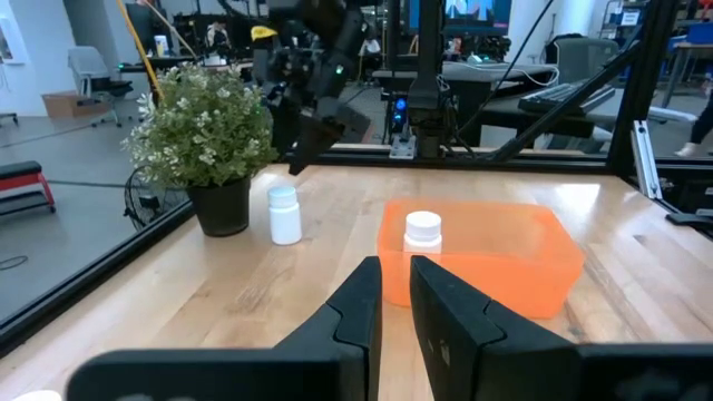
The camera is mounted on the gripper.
What is the Euclidean distance between the surface at (504, 88) and the surface at (76, 88)? Reply in plain English.
That's roughly 5.09m.
How far does the surface at (61, 109) lie from the point of view of this shot? Reply in plain English.
4.10m, roughly.
I need to know which is nearer the camera, the surface at (76, 88) or the surface at (504, 88). Reply in plain English.
That would be the surface at (504, 88).
closer one? the surface at (42, 221) / the surface at (59, 85)
Reply in plain English.
The surface at (42, 221) is closer.
Compute the depth of the surface at (289, 140) in camera coordinates. Reply in plain English.
0.47m.
